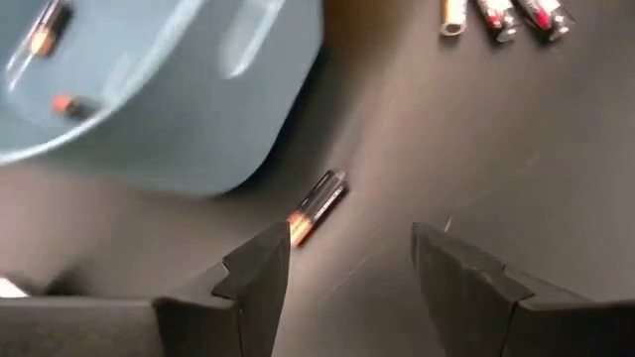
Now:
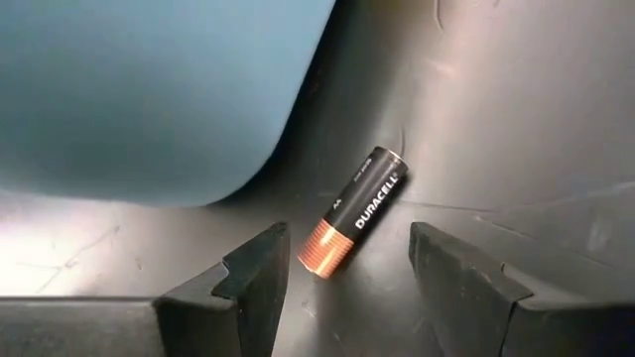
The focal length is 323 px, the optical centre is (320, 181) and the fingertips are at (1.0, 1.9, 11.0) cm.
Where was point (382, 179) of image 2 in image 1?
[333, 190]
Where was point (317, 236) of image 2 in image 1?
[290, 220]
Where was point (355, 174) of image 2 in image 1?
[316, 185]
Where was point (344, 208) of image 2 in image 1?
[309, 205]
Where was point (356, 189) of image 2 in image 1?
[316, 195]
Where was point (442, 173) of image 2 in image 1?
[369, 187]
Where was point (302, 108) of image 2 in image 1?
[282, 138]
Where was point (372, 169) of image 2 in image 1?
[328, 181]
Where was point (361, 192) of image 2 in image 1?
[319, 197]
